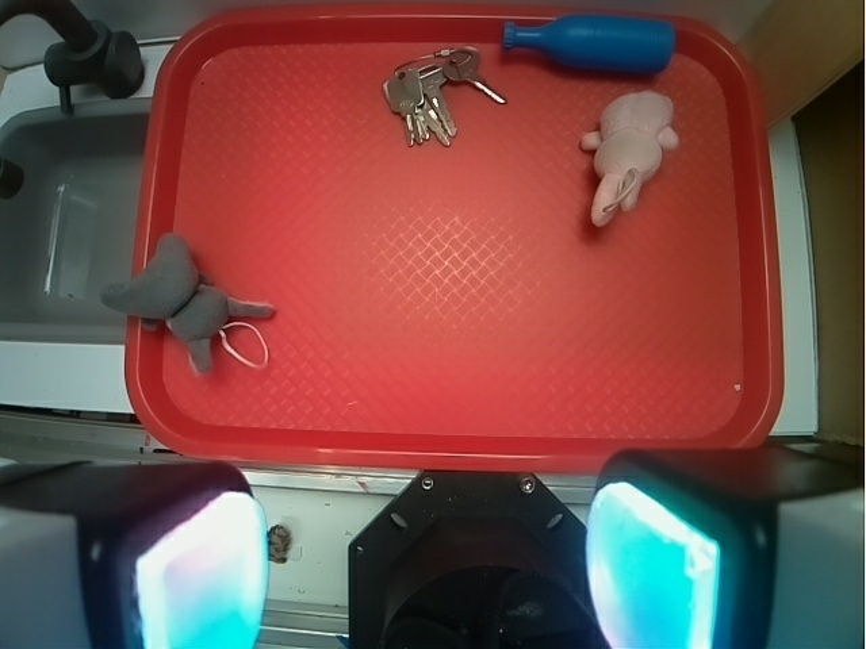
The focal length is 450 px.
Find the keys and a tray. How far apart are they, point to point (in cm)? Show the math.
Keys: pixel (426, 96), depth ≈ 29.4 cm
Tray: pixel (447, 421), depth ≈ 27.8 cm
Difference across the image ≈ 21.3 cm
Depth difference = 29.4 − 27.8 = 1.6 cm
Straight-line distance = √(difference across the image² + depth difference²) = √(21.3² + 1.6²) = 21.4 cm
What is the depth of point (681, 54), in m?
0.295
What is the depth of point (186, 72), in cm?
30.2
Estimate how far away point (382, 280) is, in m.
0.288
